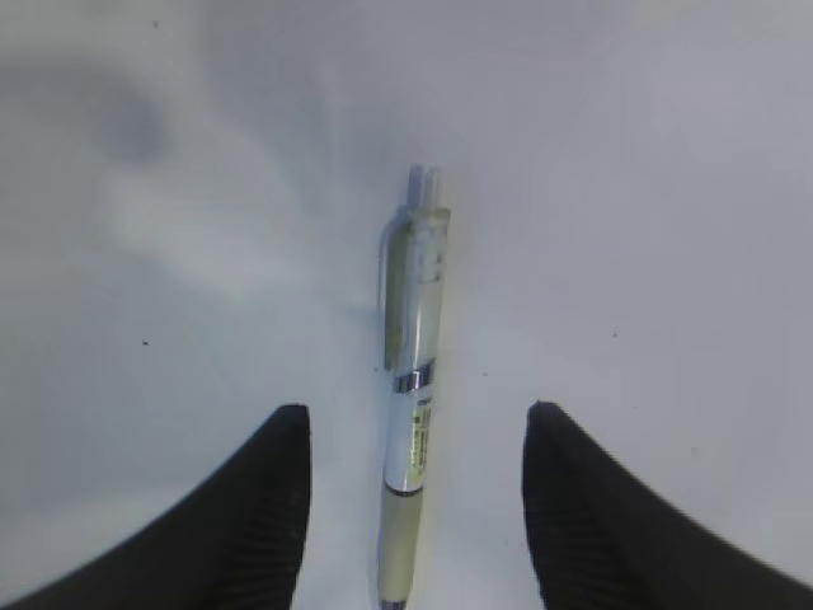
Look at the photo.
At which pixel can you see the pen, and how far away, in cm? Don't guess: give null if it isn't shown.

x=412, y=395, 17.5 cm

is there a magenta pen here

nope

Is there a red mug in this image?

nope

